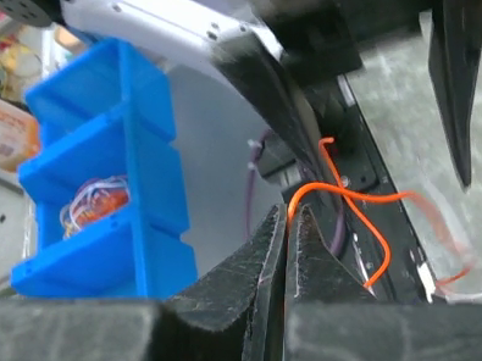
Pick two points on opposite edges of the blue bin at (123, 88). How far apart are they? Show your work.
Physical size: about 21.9 cm
Edges: (20, 168), (181, 168)
Size in pixels = 181 - 20 = 161 px
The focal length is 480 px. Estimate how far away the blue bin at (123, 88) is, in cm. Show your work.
Distance = focal length * physical size / size in pixels = 480 * 21.9 / 161 = 65.3 cm
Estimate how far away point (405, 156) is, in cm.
54.0
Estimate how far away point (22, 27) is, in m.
1.12
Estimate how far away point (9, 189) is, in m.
2.33
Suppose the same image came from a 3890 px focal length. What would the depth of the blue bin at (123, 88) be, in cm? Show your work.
Distance = focal length * physical size / size in pixels = 3890 * 21.9 / 161 = 529.1 cm
